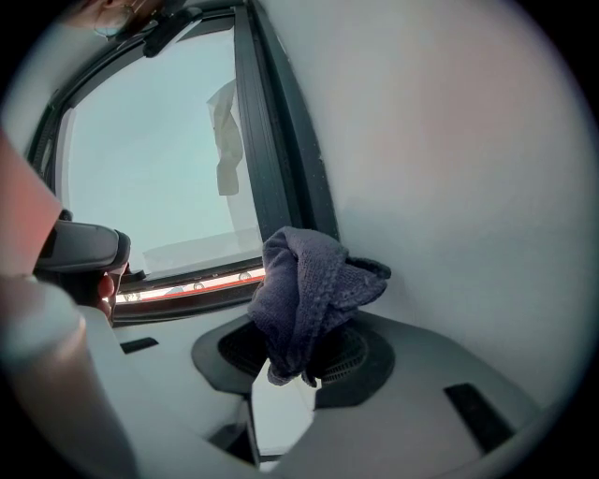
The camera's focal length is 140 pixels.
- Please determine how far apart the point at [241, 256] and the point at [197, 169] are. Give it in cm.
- 22.2 centimetres
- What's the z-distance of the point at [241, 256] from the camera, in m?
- I'd say 0.298 metres.
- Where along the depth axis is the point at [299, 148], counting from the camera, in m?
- 0.109 metres or so.
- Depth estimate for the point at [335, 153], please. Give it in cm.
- It's about 9.5 centimetres away.
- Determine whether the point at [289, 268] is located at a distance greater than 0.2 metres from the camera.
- no
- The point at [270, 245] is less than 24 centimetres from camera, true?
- yes
